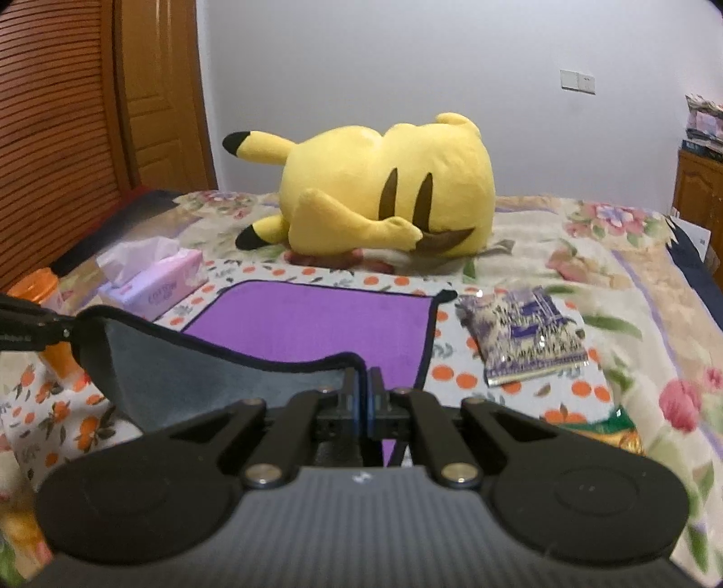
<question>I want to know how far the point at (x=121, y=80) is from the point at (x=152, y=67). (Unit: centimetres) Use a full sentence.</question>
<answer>The point at (x=121, y=80) and the point at (x=152, y=67) are 85.4 centimetres apart.</answer>
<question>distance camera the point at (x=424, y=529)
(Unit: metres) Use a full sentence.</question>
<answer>The camera sees the point at (x=424, y=529) at a depth of 0.042 metres.</answer>
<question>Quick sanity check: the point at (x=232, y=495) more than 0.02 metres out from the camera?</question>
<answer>yep</answer>
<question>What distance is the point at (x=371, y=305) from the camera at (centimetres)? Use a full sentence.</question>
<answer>Measured from the camera, the point at (x=371, y=305) is 40.8 centimetres away.</answer>
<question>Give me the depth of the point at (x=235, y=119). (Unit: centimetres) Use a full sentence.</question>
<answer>The z-distance from the camera to the point at (x=235, y=119) is 164.7 centimetres.</answer>
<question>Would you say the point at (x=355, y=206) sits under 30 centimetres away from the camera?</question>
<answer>nope</answer>
